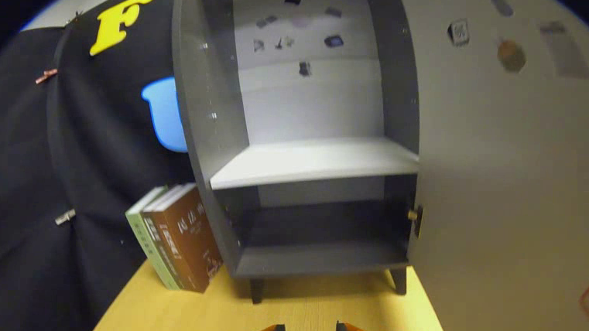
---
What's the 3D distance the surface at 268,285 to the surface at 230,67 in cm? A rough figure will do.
About 56 centimeters

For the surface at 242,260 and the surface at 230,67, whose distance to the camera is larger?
The surface at 230,67

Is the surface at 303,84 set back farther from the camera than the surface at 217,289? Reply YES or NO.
YES

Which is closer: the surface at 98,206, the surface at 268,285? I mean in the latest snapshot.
The surface at 268,285

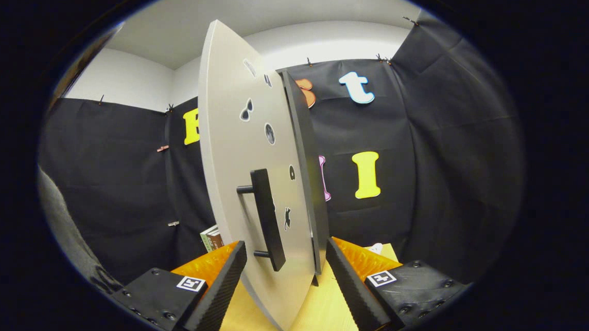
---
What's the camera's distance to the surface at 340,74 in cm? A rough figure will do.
About 103 centimeters

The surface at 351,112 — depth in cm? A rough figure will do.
About 101 centimeters

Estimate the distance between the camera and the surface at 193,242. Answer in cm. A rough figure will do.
About 102 centimeters

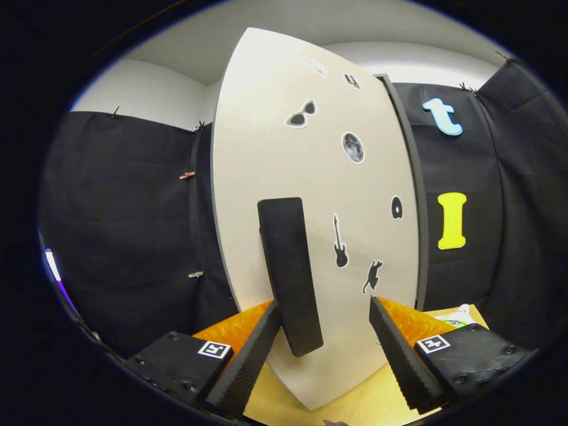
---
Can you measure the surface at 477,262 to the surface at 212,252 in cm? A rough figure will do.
About 150 centimeters

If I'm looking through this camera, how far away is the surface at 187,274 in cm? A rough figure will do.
About 100 centimeters

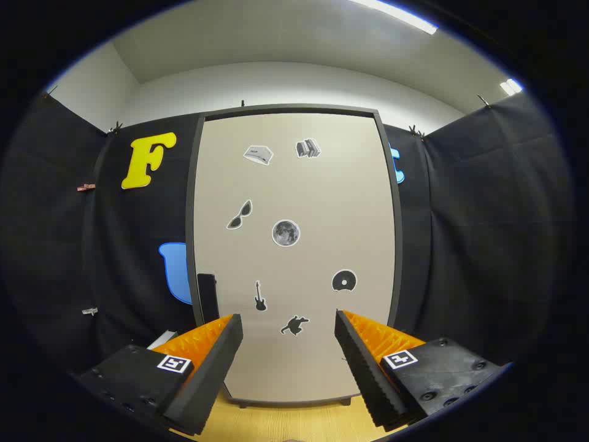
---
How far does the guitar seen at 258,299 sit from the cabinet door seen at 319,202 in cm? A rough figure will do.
About 21 centimeters

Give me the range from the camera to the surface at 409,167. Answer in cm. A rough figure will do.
About 110 centimeters

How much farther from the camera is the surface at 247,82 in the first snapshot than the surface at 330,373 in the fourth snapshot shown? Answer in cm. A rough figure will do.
30 centimeters

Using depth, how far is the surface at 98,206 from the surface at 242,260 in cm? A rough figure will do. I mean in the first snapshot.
About 61 centimeters

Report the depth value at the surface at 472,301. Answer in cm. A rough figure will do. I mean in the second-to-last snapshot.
About 57 centimeters

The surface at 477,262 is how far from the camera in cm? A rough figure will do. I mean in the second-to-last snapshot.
About 59 centimeters

